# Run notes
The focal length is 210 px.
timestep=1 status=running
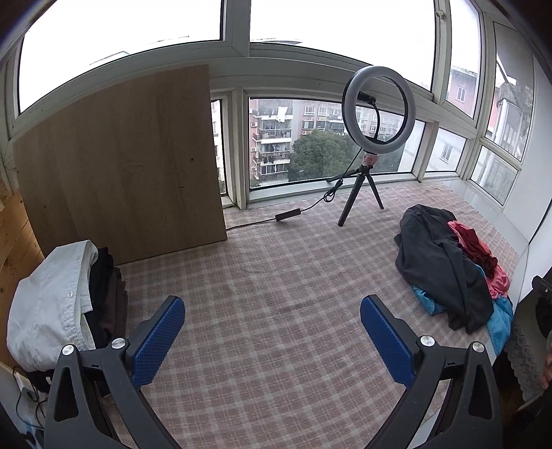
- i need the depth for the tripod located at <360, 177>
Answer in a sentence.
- Looking through the camera, the tripod located at <360, 177> is about 56.1 cm away.
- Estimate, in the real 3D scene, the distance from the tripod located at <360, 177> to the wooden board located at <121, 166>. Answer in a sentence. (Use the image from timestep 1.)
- Measured in 3D, the distance from the tripod located at <360, 177> to the wooden board located at <121, 166> is 60.9 cm.
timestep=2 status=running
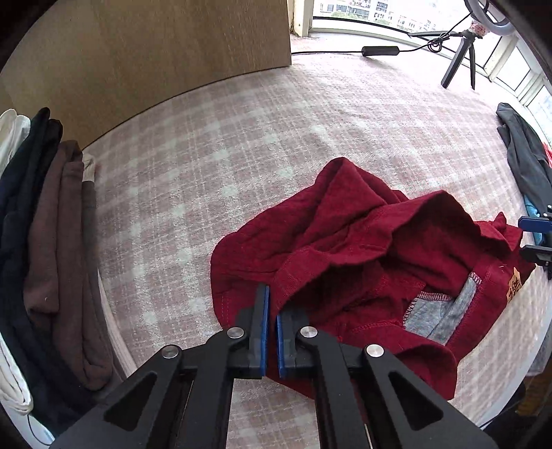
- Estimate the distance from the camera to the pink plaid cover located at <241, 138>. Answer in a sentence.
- The pink plaid cover located at <241, 138> is at a depth of 18.5 cm.
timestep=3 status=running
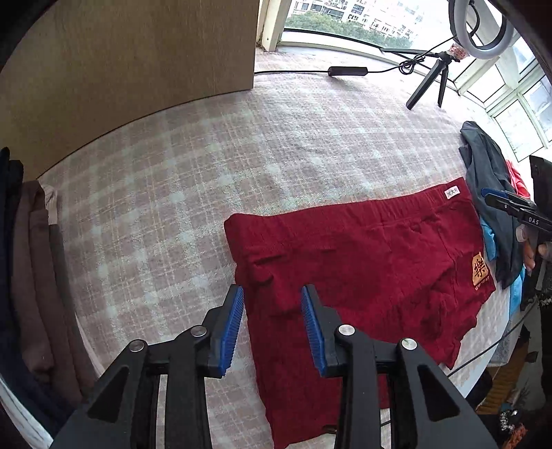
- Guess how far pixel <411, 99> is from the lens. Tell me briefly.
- The range from the camera to pixel <411, 99> is 29.4 cm.
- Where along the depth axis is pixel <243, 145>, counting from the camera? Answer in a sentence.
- In this image, the depth of pixel <243, 145> is roughly 21.1 cm.
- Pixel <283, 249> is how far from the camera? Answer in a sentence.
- From where the picture was taken, pixel <283, 249> is about 18.2 cm away.
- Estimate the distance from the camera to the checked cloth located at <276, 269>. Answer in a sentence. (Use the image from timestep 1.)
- The checked cloth located at <276, 269> has a depth from the camera of 45.8 cm.
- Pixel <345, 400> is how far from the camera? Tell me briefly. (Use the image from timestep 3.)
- The z-distance from the camera to pixel <345, 400> is 4.5 cm.
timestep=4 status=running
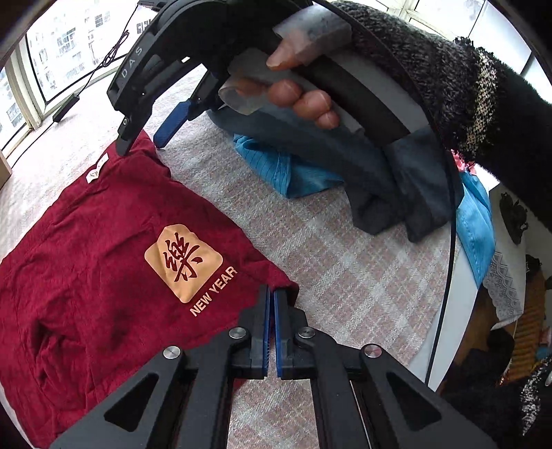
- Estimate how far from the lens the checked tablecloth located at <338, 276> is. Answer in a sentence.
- The camera sees the checked tablecloth located at <338, 276> at a depth of 14.6 cm.
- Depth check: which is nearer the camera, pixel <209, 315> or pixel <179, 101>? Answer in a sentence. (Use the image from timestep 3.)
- Between pixel <209, 315> and pixel <179, 101>, the one closer to the camera is pixel <209, 315>.
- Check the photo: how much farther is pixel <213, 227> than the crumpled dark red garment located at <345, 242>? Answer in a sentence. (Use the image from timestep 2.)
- The offset in depth of pixel <213, 227> relative to the crumpled dark red garment located at <345, 242> is 4.1 cm.
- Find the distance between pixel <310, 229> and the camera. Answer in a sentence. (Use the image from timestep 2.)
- From where the picture was taken, pixel <310, 229> is about 13.4 cm away.
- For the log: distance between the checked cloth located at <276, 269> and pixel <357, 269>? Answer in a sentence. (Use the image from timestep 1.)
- The 3D distance between the checked cloth located at <276, 269> and pixel <357, 269> comes to 18.8 cm.
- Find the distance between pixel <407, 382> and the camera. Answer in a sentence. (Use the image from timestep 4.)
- Relative to the camera, pixel <407, 382> sits at a depth of 4.4 cm.
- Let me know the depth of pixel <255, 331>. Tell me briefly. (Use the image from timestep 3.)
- The image puts pixel <255, 331> at a depth of 16.3 cm.
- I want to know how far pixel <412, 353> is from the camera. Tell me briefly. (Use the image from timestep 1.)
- The depth of pixel <412, 353> is 5.8 cm.
